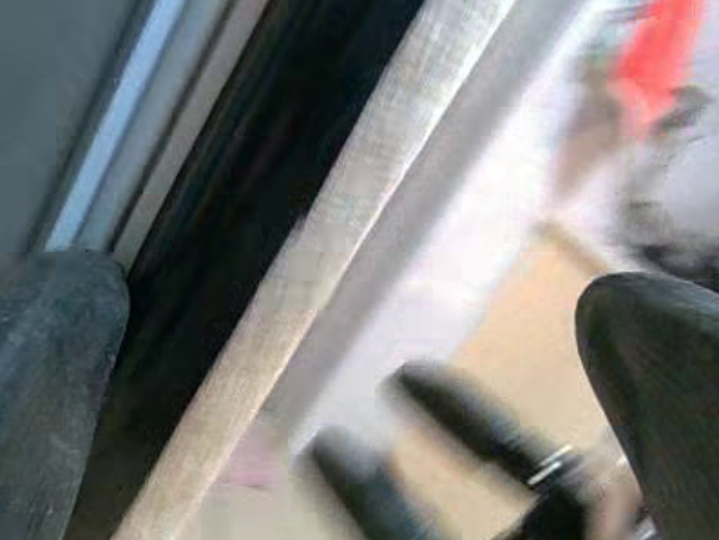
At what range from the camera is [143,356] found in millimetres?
96

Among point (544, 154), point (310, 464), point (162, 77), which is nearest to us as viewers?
point (162, 77)

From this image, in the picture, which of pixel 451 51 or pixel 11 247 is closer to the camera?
pixel 451 51

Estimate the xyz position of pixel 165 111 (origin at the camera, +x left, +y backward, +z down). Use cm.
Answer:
(2.4, -8.9, -2.0)

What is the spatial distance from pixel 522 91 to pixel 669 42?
184 mm

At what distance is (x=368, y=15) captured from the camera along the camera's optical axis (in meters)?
0.080

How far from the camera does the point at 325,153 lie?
86 millimetres

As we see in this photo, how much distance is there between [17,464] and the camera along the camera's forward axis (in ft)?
0.208

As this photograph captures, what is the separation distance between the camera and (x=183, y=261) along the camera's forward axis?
9.3 cm

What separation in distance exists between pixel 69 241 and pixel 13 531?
0.043m

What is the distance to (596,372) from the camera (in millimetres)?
102

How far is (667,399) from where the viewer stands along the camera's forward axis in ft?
0.283

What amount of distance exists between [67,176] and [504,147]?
0.862 m

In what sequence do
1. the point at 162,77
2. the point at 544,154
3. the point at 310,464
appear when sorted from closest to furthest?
1. the point at 162,77
2. the point at 310,464
3. the point at 544,154

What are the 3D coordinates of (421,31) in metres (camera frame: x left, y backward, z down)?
(-0.007, -0.081, -0.026)

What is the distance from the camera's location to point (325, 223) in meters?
0.090

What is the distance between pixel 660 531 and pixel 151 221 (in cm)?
7.0

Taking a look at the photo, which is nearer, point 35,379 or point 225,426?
point 35,379

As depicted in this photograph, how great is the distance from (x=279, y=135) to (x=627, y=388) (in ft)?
0.172

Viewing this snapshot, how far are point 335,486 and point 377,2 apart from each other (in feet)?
0.678

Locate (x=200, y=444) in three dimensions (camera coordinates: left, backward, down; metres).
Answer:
(0.022, -0.102, 0.024)

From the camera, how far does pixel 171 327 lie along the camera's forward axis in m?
0.095

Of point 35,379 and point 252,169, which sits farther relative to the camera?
point 252,169
